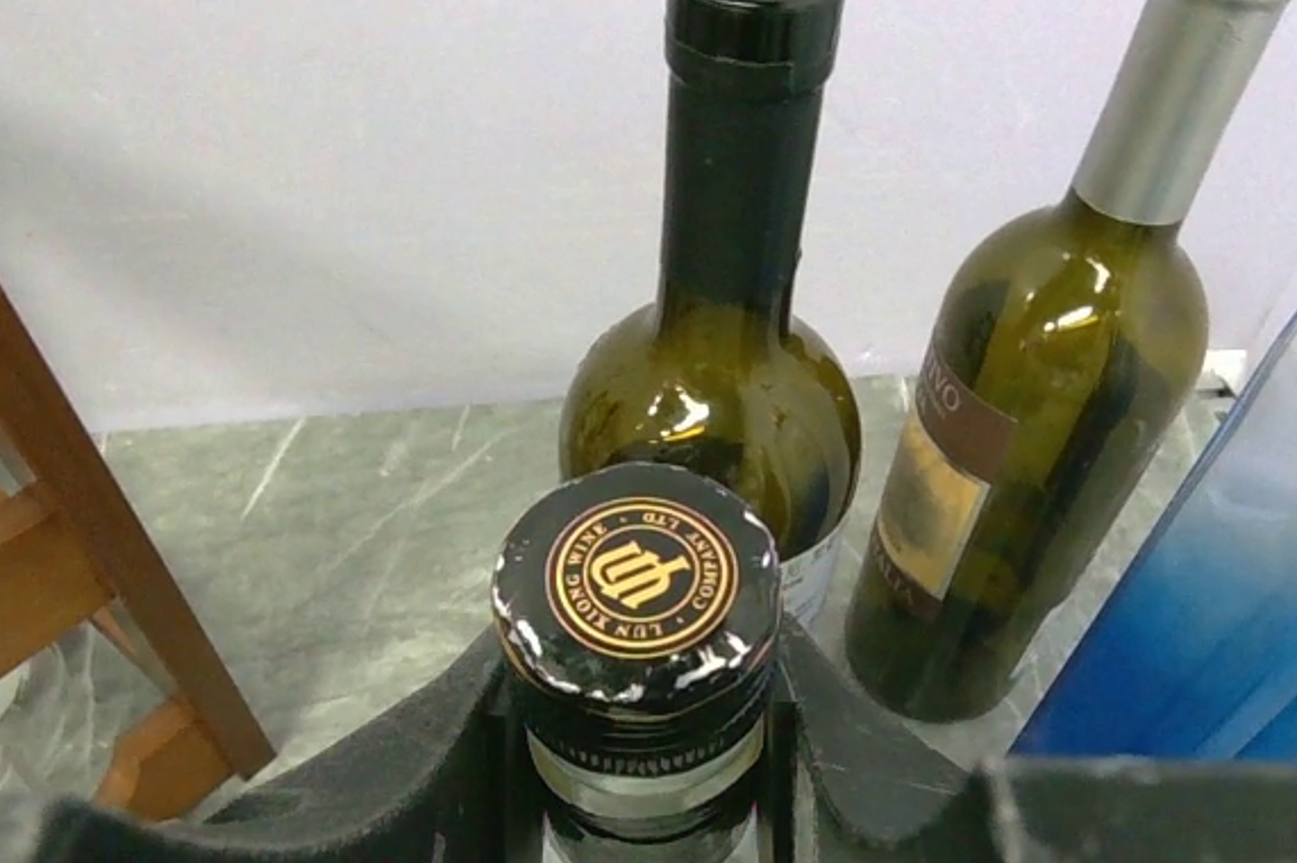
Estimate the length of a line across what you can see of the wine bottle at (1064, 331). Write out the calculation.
Actual size ≈ 7.2 cm
Endpoints: (945, 293), (1196, 374)
Size in pixels = √((1196 − 945)² + (374 − 293)²) = 264 px
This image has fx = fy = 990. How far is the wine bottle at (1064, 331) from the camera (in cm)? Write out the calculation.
Distance = focal length × actual size ÷ size in pixels = 990 × 7.2 ÷ 264 = 27.0 cm
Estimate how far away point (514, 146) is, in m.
0.414
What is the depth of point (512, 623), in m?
0.094
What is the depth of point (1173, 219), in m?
0.248
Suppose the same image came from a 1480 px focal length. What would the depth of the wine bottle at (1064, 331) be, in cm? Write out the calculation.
Distance = focal length × actual size ÷ size in pixels = 1480 × 7.2 ÷ 264 = 40.4 cm
